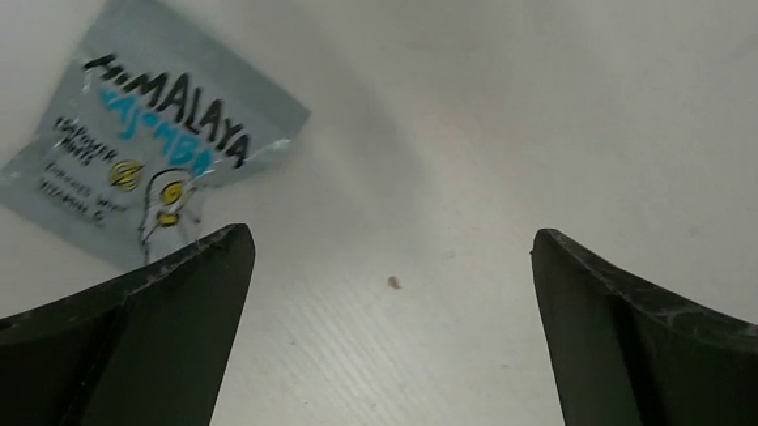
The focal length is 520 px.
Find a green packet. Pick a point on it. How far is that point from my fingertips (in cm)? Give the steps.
Where the fingertips would meet: pixel (389, 239), depth ≈ 14.9 cm
Green packet: pixel (158, 118), depth ≈ 21.1 cm
Forward = object depth − fingertip depth = 21.1 − 14.9 = 6.2 cm
Right of the fingertips ≈ -9.8 cm
Down from the fingertips ≈ -4.3 cm
Distance = √(forward² + right² + down²) = √(6.2² + (-9.8)² + (-4.3)²) = 12.4 cm
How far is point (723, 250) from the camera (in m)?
0.267
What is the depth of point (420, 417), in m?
0.256
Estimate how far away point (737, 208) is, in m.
0.265
